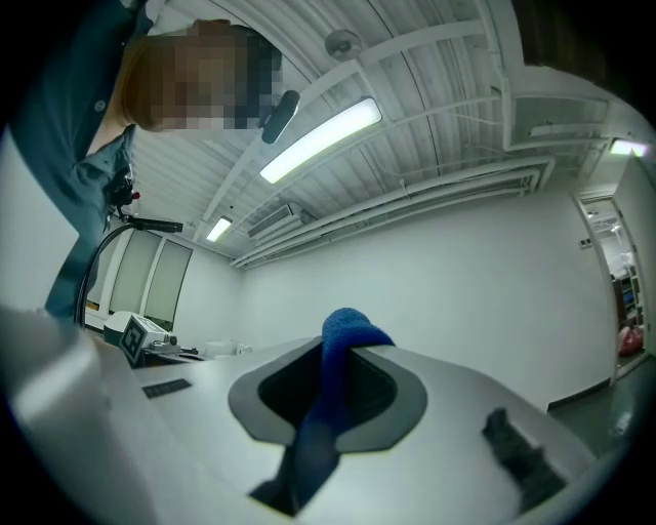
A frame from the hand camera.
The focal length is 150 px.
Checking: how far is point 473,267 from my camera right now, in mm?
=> The depth is 1212 mm.
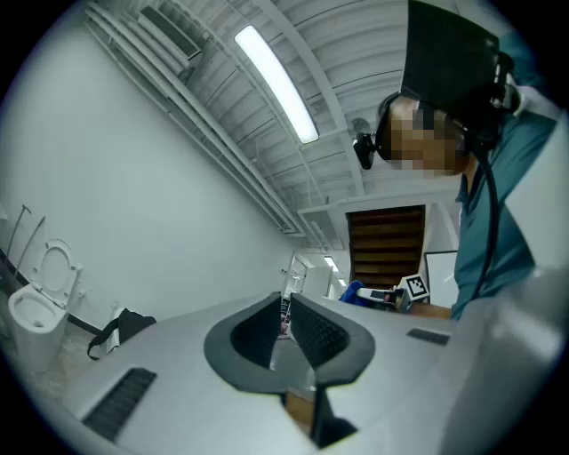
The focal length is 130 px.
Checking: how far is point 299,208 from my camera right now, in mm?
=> The depth is 2694 mm.
